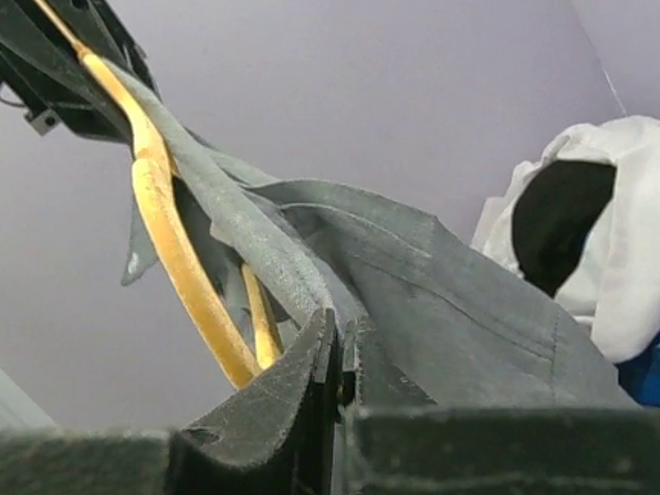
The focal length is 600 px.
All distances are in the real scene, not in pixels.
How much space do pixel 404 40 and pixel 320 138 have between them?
0.550 ft

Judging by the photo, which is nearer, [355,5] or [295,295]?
[295,295]

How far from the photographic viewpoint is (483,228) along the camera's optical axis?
2.615ft

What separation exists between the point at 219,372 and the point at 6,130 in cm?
38.7

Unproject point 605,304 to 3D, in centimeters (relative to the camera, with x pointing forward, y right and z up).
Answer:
(49.1, 23.3, -4.8)

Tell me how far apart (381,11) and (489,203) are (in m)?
0.288

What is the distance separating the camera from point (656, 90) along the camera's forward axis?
757 mm

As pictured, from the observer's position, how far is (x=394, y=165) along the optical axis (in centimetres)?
79.9

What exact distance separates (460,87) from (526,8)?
14.1 cm

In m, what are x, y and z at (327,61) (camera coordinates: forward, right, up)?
(0.764, -0.002, 0.235)

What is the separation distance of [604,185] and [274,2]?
45.0cm

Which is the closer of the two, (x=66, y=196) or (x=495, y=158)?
(x=66, y=196)

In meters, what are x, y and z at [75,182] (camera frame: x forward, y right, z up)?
(0.739, -0.304, 0.078)

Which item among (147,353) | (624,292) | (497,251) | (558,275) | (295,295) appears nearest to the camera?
(295,295)

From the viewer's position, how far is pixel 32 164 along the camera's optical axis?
0.728 metres

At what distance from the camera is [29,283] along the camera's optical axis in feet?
2.461

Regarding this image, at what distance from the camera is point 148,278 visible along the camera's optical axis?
772mm

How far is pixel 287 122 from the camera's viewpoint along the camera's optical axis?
0.769 metres

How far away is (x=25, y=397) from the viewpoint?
49.5 cm

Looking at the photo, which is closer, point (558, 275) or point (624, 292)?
point (624, 292)

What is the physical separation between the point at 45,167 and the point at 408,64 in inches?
18.29

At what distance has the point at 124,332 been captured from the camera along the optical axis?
780mm

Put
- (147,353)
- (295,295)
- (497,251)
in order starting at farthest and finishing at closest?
(147,353)
(497,251)
(295,295)
